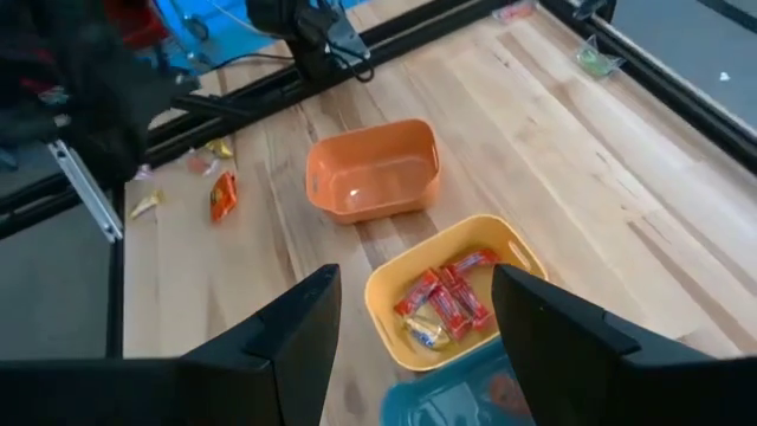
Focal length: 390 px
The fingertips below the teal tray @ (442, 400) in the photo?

No

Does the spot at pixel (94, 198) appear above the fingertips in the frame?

Yes

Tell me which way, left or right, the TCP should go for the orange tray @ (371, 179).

Left

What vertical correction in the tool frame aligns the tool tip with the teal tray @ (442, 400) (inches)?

Down: 9.0 inches

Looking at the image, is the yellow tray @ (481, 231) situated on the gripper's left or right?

Right

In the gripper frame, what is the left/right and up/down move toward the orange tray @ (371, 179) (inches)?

Left: 1.1 inches and down: 3.1 inches

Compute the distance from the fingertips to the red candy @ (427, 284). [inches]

Approx. 11.8 inches

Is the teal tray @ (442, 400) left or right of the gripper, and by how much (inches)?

Right: 1.7 inches

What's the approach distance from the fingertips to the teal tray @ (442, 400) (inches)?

Approx. 6.9 inches

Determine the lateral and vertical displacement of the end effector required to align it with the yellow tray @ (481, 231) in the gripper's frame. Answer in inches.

Right: 3.5 inches and down: 3.9 inches

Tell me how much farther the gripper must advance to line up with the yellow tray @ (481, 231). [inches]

Approx. 10.5 inches

